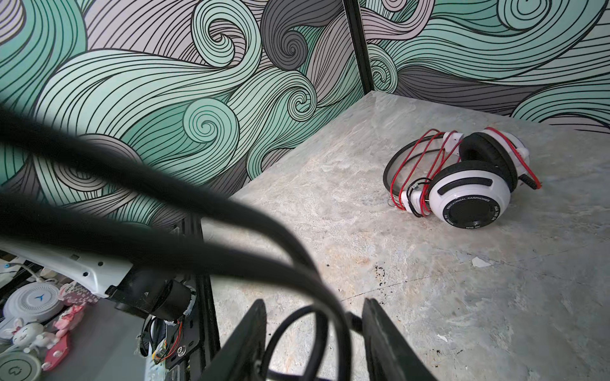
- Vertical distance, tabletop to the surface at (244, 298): 0.00 metres.
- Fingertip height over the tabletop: 0.26 metres.
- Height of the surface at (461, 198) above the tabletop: 0.08 metres.
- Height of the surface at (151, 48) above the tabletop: 0.38 metres.
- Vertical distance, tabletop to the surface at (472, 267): 0.00 metres.
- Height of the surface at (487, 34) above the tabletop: 0.14 metres.
